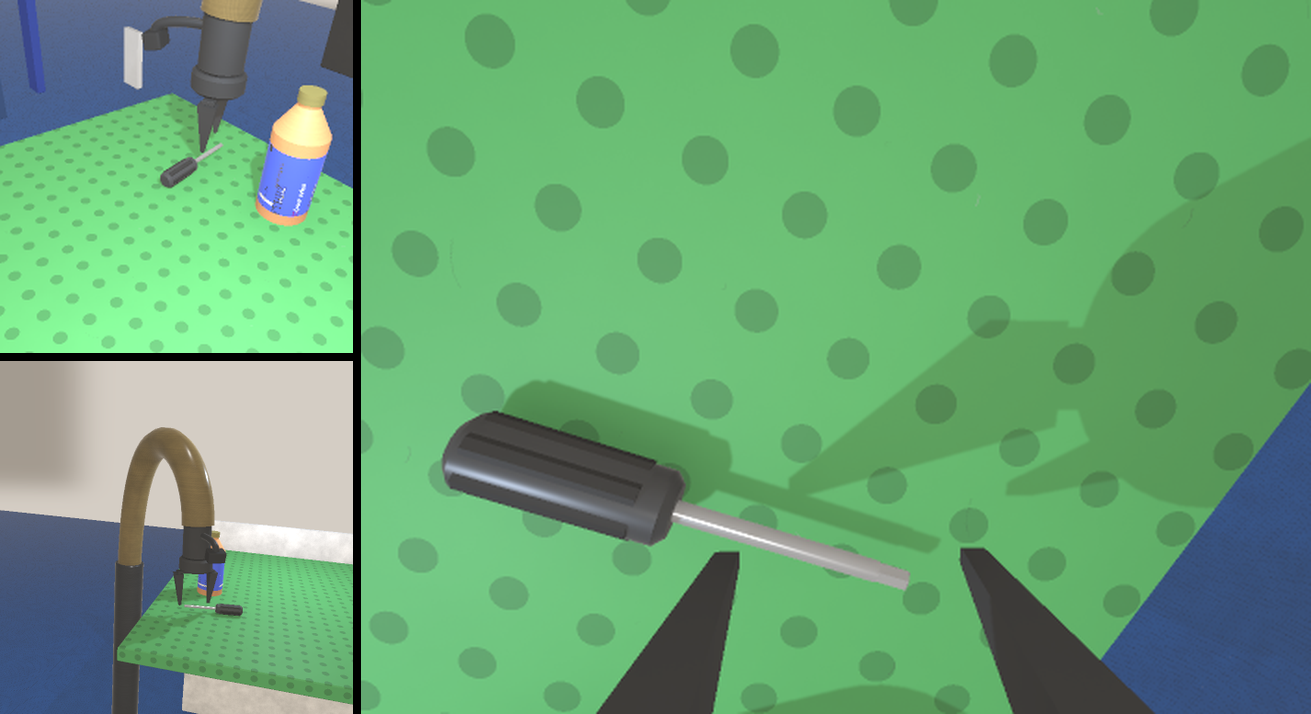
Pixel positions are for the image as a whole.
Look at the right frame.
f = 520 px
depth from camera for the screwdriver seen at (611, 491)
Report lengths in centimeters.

14.2

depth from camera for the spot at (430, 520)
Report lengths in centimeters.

16.7

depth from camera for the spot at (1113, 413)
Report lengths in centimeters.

16.3

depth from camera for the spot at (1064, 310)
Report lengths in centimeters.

15.5

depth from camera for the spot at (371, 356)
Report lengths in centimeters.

15.5

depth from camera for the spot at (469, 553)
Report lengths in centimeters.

17.0

